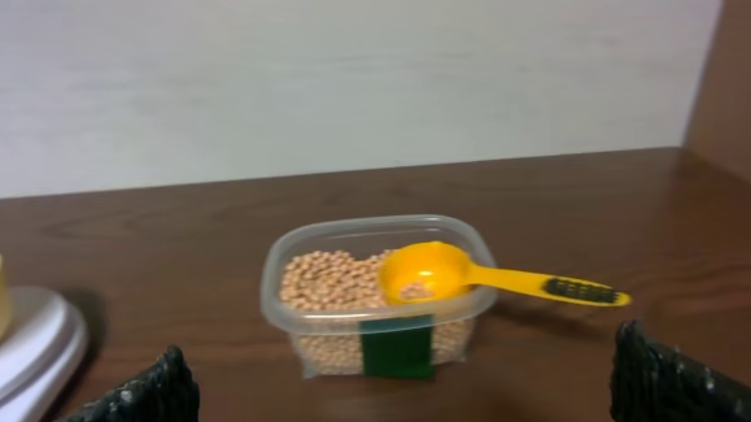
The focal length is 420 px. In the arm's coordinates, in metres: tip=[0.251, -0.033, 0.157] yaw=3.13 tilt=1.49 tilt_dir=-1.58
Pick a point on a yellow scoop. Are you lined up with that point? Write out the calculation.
Yellow scoop: pixel (427, 272)
Spot straight below the gripper: below the image
Gap right in the image: about 0.025 m
Gap up in the image: about 0.193 m
Image right, in the arm's axes = (cos(yaw), sin(yaw)) = (cos(3.13), sin(3.13)) = (-1.000, 0.012)
Image up, in the arm's axes = (-sin(yaw), cos(yaw)) = (-0.012, -1.000)
Move = gap right * image right + gap up * image up = 0.025 * (-1.000, 0.012) + 0.193 * (-0.012, -1.000) = (-0.027, -0.193) m
New position = tip + move = (0.251, -0.033) + (-0.027, -0.193) = (0.224, -0.226) m
Distance to move = sqrt((-0.027)^2 + (-0.193)^2) = 0.195 m
Lined up (within 0.02 m)? 0.195 >= 0.02, so no
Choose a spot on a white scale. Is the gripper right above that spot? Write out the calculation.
White scale: pixel (26, 369)
Spot straight below the gripper: below the image
Gap right in the image: about -0.235 m
Gap up in the image: about 0.123 m
Image right, in the arm's axes = (cos(yaw), sin(yaw)) = (cos(3.13), sin(3.13)) = (-1.000, 0.012)
Image up, in the arm's axes = (-sin(yaw), cos(yaw)) = (-0.012, -1.000)
Move = gap right * image right + gap up * image up = -0.235 * (-1.000, 0.012) + 0.123 * (-0.012, -1.000) = (0.234, -0.126) m
New position = tip + move = (0.251, -0.033) + (0.234, -0.126) = (0.485, -0.159) m
Distance to move = sqrt(0.234^2 + (-0.126)^2) = 0.266 m
Lined up (within 0.02 m)? 0.266 >= 0.02, so no
